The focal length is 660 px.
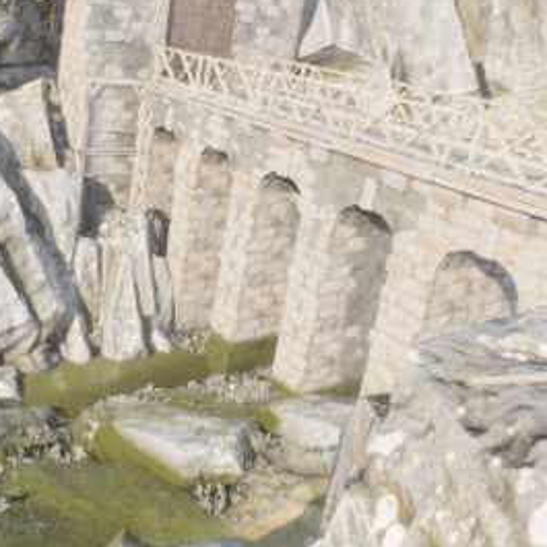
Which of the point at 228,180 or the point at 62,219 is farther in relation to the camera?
the point at 228,180

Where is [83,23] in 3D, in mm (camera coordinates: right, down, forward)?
(-6196, -8108, 20157)

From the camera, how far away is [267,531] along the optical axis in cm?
1337

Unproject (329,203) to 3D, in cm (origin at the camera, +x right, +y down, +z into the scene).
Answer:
(127, -180, 1657)

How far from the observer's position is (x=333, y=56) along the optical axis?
1062 inches

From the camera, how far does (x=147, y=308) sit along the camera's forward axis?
21552mm

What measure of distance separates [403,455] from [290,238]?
15.9 meters

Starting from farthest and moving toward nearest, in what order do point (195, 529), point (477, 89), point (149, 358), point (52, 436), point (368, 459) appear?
point (477, 89) → point (149, 358) → point (52, 436) → point (195, 529) → point (368, 459)

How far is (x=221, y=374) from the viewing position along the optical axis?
68.5 ft

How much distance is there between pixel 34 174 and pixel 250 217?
7.12 meters

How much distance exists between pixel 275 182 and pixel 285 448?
23.7ft

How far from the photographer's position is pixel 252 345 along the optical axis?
2096 centimetres

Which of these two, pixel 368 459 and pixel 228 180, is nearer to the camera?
pixel 368 459

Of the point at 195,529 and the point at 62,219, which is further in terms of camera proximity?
the point at 62,219

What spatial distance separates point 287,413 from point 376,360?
2.78m

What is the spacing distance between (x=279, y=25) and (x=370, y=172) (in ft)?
39.8

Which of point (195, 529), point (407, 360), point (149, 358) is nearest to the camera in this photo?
point (407, 360)

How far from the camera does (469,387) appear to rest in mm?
4933

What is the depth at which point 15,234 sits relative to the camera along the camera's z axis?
18767 mm

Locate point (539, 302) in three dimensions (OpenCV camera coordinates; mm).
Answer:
(4769, 459, 12992)

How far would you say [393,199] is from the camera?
1513 cm

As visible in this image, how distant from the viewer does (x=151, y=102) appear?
2222 cm

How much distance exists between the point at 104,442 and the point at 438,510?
12.7 m
